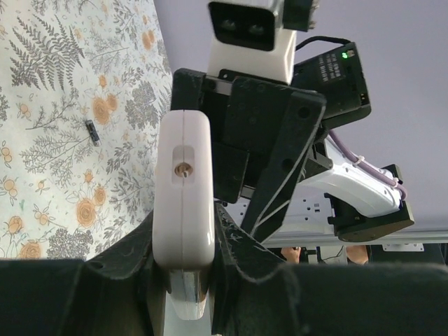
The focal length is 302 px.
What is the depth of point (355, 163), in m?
0.387
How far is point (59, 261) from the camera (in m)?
0.036
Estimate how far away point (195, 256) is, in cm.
7.8
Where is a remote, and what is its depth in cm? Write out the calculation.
Location: (183, 203)
Endpoints: (154, 214), (214, 214)
Size in pixels = 214 - 154 = 60 px
True size ~ 1.6 cm
Distance = focal length * true size / size in pixels = 302 * 1.6 / 60 = 8.1 cm
